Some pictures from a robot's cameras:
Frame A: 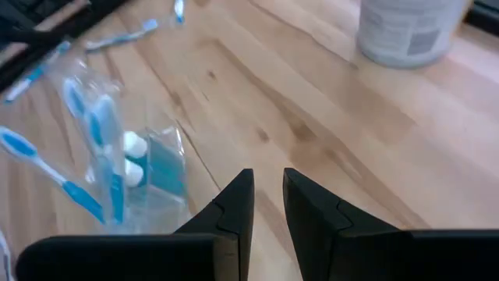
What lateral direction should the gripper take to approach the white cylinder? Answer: right
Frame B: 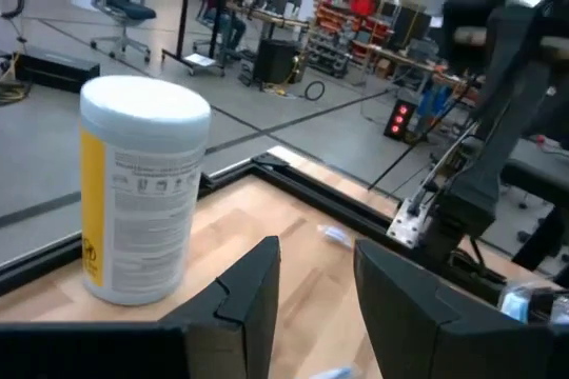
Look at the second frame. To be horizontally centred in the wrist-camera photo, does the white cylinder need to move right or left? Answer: right
